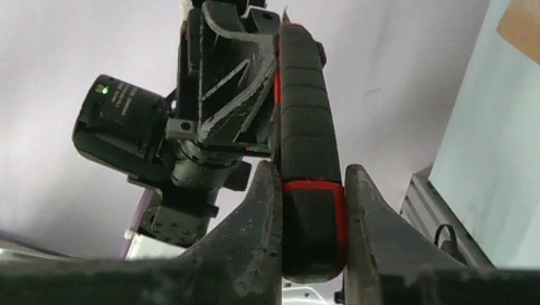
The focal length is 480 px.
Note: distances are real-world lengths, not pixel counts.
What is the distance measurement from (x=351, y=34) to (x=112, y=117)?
49.8cm

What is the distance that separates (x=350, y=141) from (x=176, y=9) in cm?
35.6

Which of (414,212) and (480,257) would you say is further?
(414,212)

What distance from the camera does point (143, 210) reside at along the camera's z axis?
0.422 meters

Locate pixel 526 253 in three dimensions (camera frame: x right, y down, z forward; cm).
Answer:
(25.5, 10.1, 46.1)

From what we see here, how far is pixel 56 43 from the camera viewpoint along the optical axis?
2.560 feet

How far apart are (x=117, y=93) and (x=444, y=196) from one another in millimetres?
498

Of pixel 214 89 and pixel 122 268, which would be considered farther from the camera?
pixel 214 89

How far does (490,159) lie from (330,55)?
1.029 feet

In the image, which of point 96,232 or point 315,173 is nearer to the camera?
point 315,173

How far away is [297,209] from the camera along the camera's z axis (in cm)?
12.3

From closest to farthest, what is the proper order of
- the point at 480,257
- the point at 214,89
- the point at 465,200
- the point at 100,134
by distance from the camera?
the point at 214,89, the point at 100,134, the point at 480,257, the point at 465,200

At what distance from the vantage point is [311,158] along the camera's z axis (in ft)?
0.440

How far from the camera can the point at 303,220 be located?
122mm

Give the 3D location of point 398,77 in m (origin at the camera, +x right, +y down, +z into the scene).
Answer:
(0.214, -0.124, 0.778)

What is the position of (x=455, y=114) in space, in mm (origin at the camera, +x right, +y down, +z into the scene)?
(283, -57, 706)

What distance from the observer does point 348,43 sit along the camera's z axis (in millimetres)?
763

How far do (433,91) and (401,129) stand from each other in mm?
83

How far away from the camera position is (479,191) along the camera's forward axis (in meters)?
0.583

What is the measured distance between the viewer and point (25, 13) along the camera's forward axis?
766mm

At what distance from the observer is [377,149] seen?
0.821m

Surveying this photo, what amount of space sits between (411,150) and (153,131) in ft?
1.852

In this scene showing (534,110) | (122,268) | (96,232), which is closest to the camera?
(122,268)
